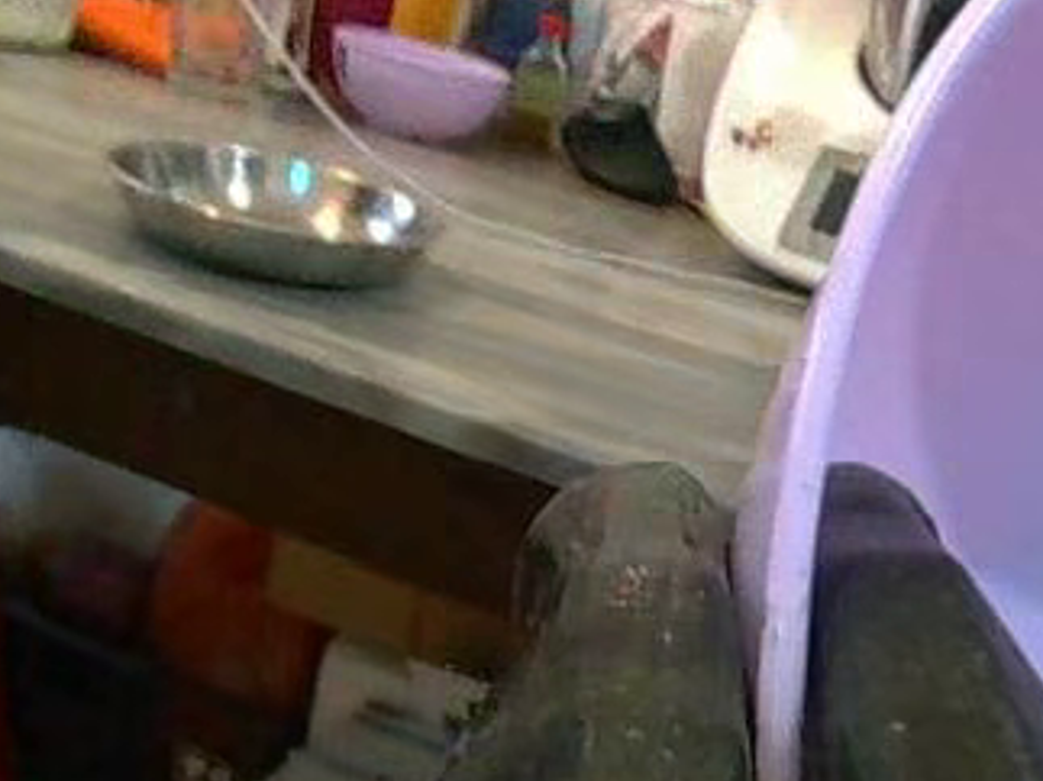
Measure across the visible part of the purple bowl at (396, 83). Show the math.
Actual span ~ 12.3 cm
Endpoints: (337, 67), (495, 111)
Span in the image = sqrt((495 - 337)**2 + (111 - 67)**2) = 164 px
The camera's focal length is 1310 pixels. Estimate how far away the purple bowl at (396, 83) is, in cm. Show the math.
Distance = focal length * actual span / span in the image = 1310 * 12.3 / 164 = 98.3 cm
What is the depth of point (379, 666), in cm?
109.2
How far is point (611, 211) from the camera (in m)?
0.961
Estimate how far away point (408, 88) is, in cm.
97.6
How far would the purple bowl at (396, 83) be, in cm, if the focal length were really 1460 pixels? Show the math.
Distance = focal length * actual span / span in the image = 1460 * 12.3 / 164 = 109.5 cm
